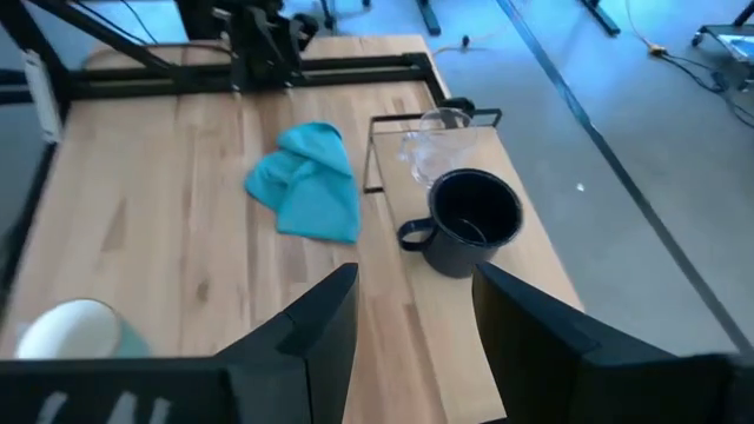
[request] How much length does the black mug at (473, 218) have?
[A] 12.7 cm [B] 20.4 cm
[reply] [A] 12.7 cm
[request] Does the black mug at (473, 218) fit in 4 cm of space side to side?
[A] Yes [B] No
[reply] [B] No
